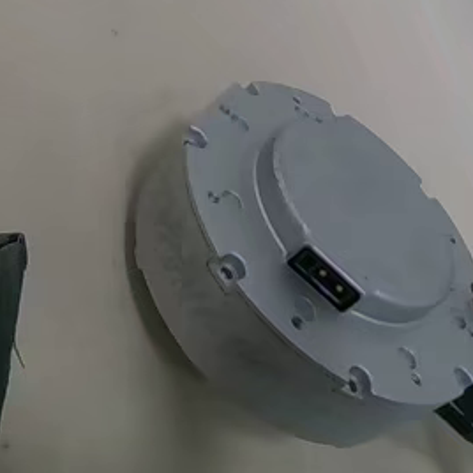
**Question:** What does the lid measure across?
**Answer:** 78 millimetres.

